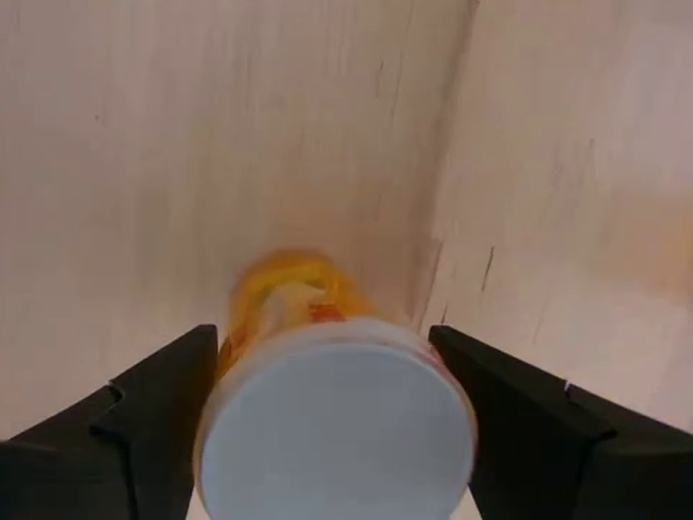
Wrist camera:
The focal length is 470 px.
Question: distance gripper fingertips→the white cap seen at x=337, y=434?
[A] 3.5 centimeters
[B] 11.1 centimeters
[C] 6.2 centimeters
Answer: A

